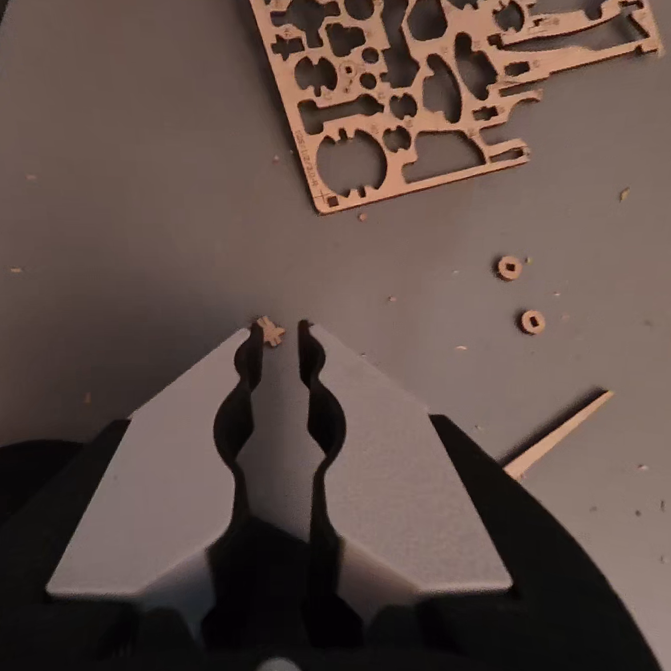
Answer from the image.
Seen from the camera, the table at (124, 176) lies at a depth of 179 mm.
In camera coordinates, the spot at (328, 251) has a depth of 189 mm.
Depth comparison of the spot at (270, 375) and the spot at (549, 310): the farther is the spot at (549, 310).
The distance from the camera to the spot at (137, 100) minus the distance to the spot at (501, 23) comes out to -46 mm.
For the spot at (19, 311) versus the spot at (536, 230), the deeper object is the spot at (536, 230).
